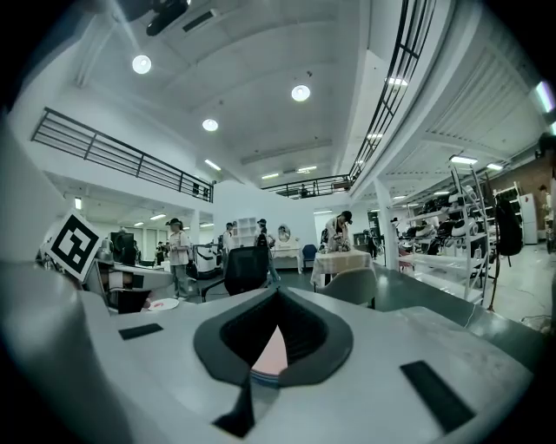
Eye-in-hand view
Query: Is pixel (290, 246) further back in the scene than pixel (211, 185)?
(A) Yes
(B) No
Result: B
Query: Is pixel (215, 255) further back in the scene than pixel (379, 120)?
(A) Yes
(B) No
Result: A
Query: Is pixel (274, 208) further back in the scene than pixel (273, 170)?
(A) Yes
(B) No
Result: B
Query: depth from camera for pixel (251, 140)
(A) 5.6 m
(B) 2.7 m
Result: A
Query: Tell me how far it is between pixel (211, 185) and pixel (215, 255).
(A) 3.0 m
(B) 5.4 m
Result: A
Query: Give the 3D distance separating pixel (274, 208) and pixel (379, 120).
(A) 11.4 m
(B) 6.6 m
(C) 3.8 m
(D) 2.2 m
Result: C
